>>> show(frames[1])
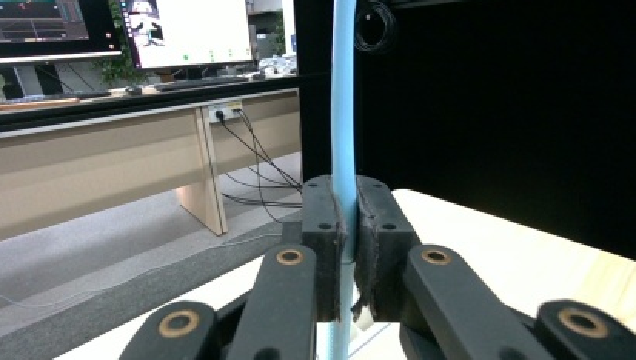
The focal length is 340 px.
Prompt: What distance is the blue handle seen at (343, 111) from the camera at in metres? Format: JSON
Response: {"result_m": 0.10}

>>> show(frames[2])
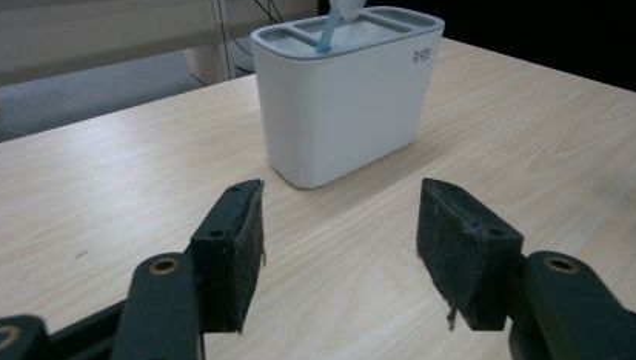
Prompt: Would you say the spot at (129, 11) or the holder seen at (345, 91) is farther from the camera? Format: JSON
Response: {"result": "spot at (129, 11)"}

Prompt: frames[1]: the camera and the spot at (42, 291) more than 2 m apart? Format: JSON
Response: {"result": false}

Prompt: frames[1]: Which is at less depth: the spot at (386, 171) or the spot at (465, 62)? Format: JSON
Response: {"result": "spot at (465, 62)"}

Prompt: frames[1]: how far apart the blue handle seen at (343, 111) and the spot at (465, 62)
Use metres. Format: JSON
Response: {"result_m": 1.10}

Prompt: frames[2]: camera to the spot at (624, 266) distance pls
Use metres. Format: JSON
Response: {"result_m": 0.22}

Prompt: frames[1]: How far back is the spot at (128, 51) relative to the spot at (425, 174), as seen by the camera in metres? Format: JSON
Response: {"result_m": 0.22}

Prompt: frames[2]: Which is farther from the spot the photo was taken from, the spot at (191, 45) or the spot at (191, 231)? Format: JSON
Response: {"result": "spot at (191, 45)"}

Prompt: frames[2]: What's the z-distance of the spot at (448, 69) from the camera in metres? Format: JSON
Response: {"result_m": 0.49}

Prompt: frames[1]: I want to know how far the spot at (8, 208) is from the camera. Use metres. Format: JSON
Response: {"result_m": 1.12}

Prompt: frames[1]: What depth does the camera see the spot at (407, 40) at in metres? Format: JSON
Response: {"result_m": 1.16}

